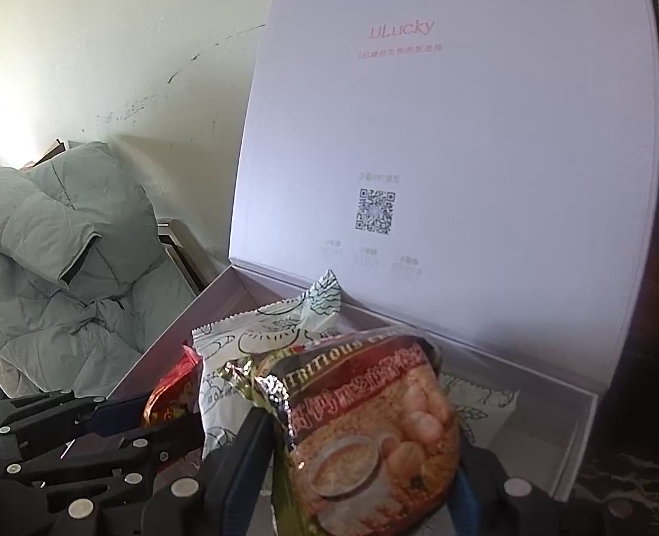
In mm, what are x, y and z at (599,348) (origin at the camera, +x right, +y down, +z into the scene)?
(94, 25, 102)

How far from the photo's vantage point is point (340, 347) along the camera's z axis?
10.2 cm

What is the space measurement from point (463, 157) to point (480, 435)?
0.362 feet

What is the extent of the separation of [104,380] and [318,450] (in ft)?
2.13

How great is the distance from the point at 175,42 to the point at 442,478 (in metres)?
0.55

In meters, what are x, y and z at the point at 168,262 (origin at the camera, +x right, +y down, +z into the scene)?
(-0.364, -0.021, 0.784)

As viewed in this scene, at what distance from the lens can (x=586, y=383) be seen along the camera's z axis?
10.5 cm

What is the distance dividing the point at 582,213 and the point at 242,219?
7.42 inches

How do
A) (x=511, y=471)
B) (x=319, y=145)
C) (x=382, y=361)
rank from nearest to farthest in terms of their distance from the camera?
(x=382, y=361)
(x=511, y=471)
(x=319, y=145)

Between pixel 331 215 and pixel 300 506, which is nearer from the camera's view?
pixel 300 506

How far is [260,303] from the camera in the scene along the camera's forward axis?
25.2cm

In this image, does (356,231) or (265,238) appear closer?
(356,231)

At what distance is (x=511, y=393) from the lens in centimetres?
13.1

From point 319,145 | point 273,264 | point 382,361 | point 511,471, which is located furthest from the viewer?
point 273,264

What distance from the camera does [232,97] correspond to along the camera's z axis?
0.44 metres

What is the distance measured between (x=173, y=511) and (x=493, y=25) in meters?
0.19

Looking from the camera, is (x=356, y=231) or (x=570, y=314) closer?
(x=570, y=314)

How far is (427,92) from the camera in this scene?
141 millimetres

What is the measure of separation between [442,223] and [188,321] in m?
0.17

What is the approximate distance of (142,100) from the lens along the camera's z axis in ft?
1.74

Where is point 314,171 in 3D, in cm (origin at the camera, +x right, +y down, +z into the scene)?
(-0.8, -5.0, 18.5)

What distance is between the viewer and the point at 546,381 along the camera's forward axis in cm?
11.6

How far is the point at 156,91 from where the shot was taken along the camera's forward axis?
19.67 inches
